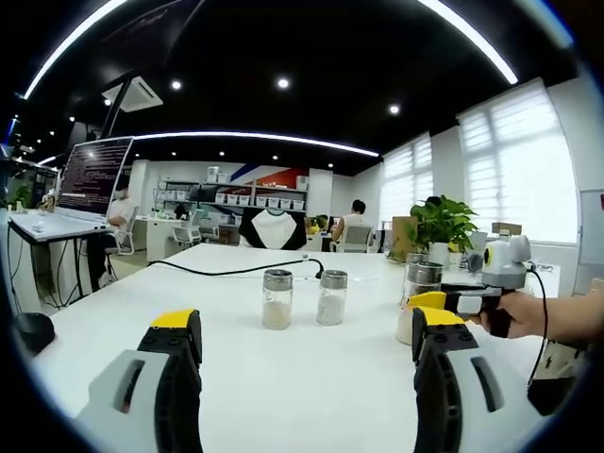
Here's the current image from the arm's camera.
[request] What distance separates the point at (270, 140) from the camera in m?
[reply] 4.30 metres.
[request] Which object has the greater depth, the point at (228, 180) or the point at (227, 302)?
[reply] The point at (228, 180).
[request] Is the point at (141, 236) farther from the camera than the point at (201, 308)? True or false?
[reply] True.
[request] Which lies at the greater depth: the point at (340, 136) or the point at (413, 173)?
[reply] The point at (340, 136).
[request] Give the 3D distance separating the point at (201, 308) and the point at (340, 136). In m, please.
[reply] 4.15 metres.
